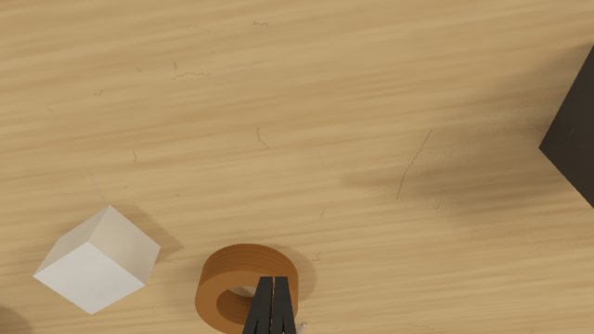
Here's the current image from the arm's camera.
How far is it from the spot at (180, 144) over to the block at (99, 261) (mm)? Answer: 66 millimeters
Give me the depth of the block at (99, 261). [mm] Answer: 191 millimeters
What distance is the spot at (21, 40) from the camera at (mm)? Answer: 160 millimeters
What depth does the camera see the spot at (180, 144) at (mm)? Answer: 186 millimeters
From where this photo was taken, how far away is the spot at (169, 46) (mm)? Answer: 161 millimeters
For this image, determine the depth of the spot at (73, 176). [mm] Answer: 196 millimeters
